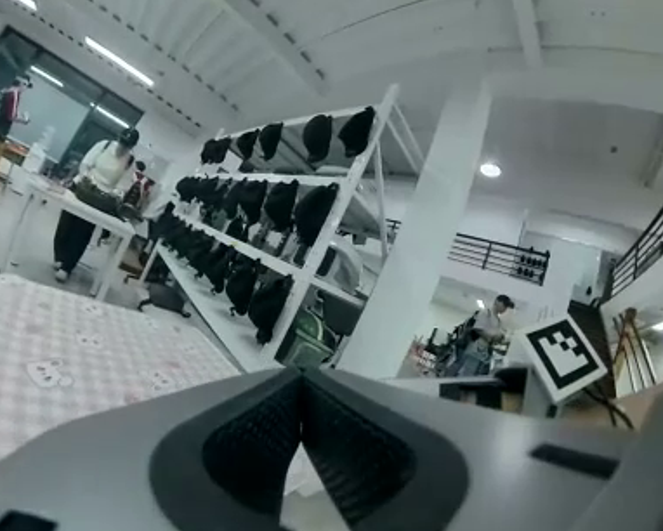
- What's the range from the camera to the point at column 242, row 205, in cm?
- It's roughly 134.8 cm from the lens.
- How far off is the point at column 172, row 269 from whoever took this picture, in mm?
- Looks like 1747 mm.
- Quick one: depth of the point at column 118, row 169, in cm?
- It's 182.2 cm away.
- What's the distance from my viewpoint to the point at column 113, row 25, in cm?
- 197.0 cm or so.
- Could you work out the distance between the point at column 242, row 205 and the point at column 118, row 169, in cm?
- Straight line: 160.2 cm.
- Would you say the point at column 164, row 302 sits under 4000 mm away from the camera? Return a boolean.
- true
